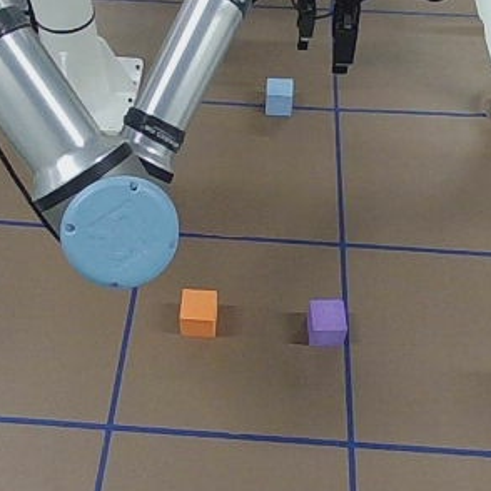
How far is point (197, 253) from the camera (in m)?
1.218
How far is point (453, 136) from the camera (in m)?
1.406
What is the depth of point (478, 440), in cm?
100.6
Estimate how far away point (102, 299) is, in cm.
115.7
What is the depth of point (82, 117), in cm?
61.8
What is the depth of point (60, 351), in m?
1.094
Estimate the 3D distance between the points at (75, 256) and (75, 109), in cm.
14.7
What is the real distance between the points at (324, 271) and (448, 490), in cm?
43.6
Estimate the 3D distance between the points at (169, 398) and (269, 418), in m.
0.172
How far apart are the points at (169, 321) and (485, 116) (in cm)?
89.0
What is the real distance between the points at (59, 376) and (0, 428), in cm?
12.3
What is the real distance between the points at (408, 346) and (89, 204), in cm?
71.9
